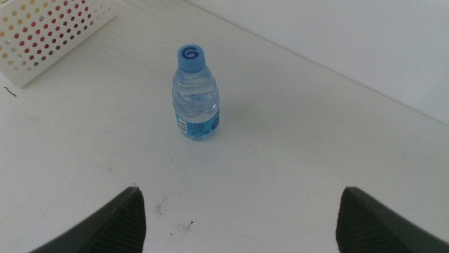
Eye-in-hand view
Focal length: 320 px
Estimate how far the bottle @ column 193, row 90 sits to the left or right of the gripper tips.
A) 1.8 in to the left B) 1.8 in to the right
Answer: A) 1.8 in to the left
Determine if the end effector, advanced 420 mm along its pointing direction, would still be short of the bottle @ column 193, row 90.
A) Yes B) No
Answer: B) No
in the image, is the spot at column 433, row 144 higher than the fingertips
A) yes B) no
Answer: A) yes
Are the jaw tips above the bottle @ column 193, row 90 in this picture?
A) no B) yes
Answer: A) no
